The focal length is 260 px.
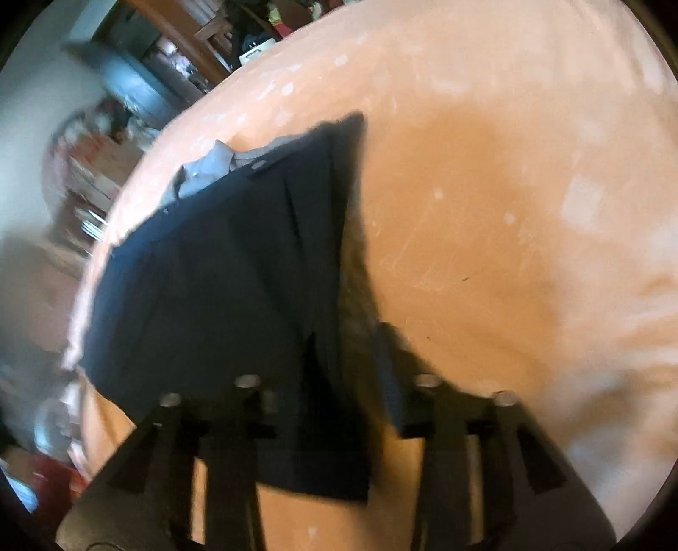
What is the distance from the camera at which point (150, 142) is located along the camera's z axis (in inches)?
59.80

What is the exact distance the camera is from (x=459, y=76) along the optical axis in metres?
0.161

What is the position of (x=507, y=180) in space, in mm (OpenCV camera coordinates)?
(98, -51, 116)

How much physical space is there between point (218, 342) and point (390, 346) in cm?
12.1

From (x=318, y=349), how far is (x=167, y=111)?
2.817 metres

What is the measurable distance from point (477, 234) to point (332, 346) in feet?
0.305

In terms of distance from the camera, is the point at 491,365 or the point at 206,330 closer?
the point at 491,365

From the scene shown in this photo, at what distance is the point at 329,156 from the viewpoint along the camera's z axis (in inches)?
6.99

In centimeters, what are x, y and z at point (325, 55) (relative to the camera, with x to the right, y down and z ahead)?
(-1.3, -36.7, 32.8)

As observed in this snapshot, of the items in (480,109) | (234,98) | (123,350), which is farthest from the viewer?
(234,98)

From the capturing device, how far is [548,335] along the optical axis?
8.2cm

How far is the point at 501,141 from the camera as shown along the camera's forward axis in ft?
0.409

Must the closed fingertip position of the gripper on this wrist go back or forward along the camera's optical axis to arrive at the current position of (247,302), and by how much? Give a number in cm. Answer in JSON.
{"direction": "forward", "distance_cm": 3.5}

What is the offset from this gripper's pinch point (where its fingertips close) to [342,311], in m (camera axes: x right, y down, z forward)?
(0.004, -0.015, 0.010)

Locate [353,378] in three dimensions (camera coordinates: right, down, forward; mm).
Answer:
(11, 55, 126)

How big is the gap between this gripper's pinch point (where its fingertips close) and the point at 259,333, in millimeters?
51

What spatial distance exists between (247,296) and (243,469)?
0.419 feet

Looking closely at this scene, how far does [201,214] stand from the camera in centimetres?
24.8

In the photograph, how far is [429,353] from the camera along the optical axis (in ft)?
0.355

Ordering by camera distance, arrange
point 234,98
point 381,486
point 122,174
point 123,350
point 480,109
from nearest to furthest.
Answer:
point 381,486 < point 480,109 < point 123,350 < point 234,98 < point 122,174

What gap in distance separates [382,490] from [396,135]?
222 millimetres

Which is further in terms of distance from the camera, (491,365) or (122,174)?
(122,174)

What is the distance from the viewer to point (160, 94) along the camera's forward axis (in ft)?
5.723

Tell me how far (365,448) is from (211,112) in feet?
2.413

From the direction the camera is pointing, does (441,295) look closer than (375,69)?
Yes

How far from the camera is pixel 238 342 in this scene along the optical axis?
0.510 ft

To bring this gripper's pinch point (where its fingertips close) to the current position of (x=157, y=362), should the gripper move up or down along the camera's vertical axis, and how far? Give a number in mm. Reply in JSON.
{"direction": "down", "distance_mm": 44}
